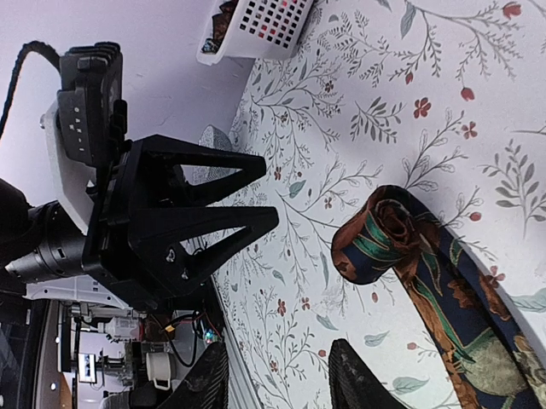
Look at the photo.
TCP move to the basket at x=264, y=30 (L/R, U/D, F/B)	Left by 1.2 cm, up by 14.5 cm, forward by 31.9 cm
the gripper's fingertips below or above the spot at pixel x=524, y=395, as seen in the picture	Above
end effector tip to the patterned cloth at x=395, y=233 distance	9.9 cm
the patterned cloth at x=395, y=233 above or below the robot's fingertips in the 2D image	Above
